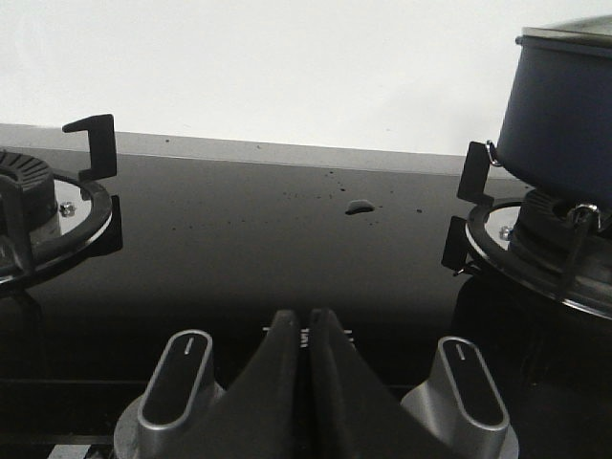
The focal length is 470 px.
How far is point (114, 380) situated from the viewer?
0.661 ft

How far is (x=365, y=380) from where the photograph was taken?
0.267 ft

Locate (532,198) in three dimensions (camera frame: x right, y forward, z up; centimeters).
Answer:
(16.4, 34.5, 0.9)

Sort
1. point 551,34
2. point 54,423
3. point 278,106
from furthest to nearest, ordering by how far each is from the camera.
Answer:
point 278,106, point 551,34, point 54,423

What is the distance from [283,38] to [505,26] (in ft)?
0.808

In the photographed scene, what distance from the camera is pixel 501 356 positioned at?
9.36 inches

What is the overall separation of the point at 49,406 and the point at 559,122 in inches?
11.28

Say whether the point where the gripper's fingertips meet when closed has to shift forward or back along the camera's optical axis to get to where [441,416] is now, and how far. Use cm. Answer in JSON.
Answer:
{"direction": "forward", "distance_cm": 4.1}

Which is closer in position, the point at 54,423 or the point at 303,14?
the point at 54,423

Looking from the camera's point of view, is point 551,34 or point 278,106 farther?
point 278,106

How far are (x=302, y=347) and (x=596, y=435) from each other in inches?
6.68

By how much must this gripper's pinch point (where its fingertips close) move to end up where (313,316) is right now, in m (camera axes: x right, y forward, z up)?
(0.002, -0.004, 0.008)

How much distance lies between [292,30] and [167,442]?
45.8 centimetres

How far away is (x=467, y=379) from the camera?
0.520ft

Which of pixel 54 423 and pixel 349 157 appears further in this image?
pixel 349 157

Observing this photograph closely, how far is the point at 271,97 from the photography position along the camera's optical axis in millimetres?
537

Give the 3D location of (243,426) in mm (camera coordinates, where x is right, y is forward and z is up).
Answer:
(-9, 67, -31)

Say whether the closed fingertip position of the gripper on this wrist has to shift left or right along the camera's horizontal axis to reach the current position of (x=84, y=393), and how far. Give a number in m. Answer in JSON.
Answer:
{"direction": "left", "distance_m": 0.090}

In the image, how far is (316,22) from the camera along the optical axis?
1.673 ft

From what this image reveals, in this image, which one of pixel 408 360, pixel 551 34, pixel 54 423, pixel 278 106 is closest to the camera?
pixel 54 423

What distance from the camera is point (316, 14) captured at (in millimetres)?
507

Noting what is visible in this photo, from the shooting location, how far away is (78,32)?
1.605 ft

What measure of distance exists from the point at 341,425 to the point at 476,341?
19.9cm

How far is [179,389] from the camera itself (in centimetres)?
14.6

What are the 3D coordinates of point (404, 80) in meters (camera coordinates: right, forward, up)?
(0.113, 0.543, 0.149)

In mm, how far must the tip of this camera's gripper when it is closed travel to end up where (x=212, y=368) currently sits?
61
